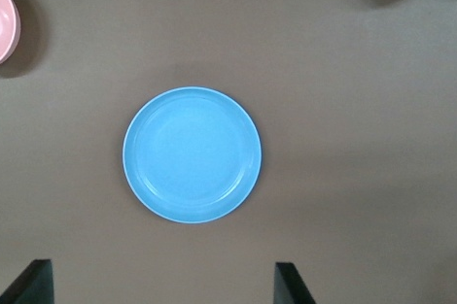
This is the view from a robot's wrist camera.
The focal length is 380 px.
Prompt: What's the blue plate located at (192,154)'s width?
[a] 11 centimeters [b] 20 centimeters [c] 6 centimeters [d] 3 centimeters
Response: b

Prompt: What's the depth of the blue plate located at (192,154) in this frame?
[a] 56 centimeters [b] 90 centimeters [c] 145 centimeters
Response: a

